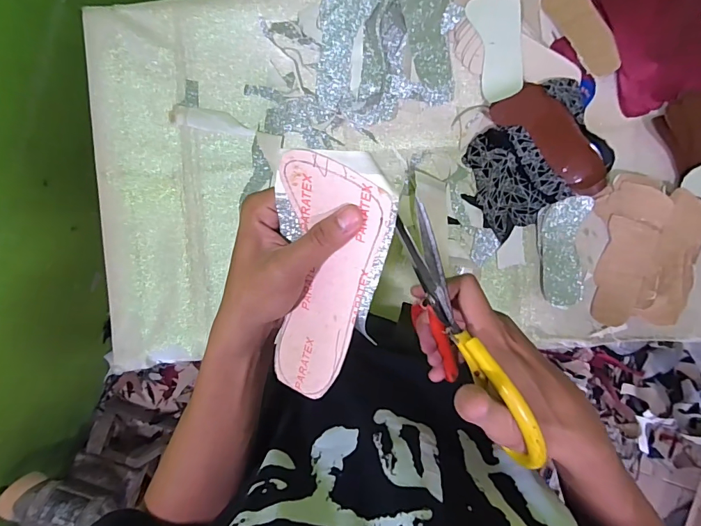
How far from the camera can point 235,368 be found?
0.982 ft

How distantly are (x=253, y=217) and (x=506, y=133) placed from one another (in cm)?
50.1

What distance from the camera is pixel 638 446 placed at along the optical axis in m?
1.421

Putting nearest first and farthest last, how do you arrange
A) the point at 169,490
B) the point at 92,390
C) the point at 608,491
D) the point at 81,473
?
the point at 608,491, the point at 169,490, the point at 81,473, the point at 92,390

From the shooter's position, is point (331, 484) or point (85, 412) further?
point (85, 412)

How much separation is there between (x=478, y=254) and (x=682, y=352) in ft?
3.950

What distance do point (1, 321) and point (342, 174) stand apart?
1057 mm

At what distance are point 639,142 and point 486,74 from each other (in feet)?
0.858

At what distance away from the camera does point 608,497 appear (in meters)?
0.286

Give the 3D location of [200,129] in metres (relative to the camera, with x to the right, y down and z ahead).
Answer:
(-0.254, -0.226, 0.677)

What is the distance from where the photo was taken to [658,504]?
143.7 centimetres

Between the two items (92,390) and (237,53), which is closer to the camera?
(237,53)

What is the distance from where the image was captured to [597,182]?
62.5 cm

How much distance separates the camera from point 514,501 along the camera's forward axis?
0.292 meters

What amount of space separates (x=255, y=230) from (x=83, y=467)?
3.955 feet

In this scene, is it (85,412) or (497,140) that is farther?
(85,412)

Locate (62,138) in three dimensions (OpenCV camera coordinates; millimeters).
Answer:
(-658, -285, 901)

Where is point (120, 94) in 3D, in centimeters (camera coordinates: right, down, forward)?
(-38.5, -28.1, 66.2)

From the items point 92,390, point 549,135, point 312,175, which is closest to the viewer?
point 312,175

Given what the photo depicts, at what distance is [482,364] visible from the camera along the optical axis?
0.847 ft

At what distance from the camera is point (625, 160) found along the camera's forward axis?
0.676 metres

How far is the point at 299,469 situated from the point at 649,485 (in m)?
1.626

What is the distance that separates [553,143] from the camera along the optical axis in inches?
24.89
